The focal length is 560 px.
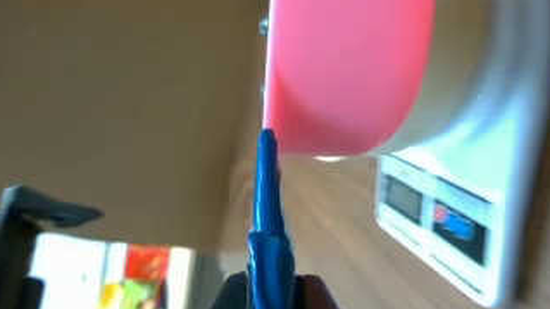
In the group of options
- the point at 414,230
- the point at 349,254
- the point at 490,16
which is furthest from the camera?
the point at 349,254

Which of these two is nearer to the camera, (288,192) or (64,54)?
(288,192)

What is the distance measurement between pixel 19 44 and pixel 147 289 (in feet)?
5.89

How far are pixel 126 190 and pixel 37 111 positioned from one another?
0.737ft

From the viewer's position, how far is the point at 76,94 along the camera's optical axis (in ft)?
3.40

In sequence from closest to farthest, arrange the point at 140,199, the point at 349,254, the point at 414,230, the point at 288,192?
the point at 414,230
the point at 349,254
the point at 288,192
the point at 140,199

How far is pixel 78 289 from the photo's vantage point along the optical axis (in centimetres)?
260.5

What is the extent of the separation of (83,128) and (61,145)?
52 millimetres

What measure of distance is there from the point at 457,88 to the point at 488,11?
0.04 metres

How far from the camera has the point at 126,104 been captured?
1.06 metres

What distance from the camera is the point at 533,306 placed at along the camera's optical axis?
0.31m

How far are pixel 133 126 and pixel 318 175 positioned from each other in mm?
535

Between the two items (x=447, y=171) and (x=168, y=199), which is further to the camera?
(x=168, y=199)

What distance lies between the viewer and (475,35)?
0.29 m

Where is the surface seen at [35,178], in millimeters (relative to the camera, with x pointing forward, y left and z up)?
(1061, 450, -44)

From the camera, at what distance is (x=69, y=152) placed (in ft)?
3.48

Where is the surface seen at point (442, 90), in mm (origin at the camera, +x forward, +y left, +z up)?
(298, -90, 35)

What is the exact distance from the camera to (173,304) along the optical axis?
248.4 cm

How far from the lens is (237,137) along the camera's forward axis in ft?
3.67

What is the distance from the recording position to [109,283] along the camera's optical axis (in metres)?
2.60

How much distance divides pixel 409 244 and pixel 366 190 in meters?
0.12

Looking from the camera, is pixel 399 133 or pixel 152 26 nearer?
pixel 399 133

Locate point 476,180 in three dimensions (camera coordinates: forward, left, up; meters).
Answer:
(0.330, -0.118, -0.015)
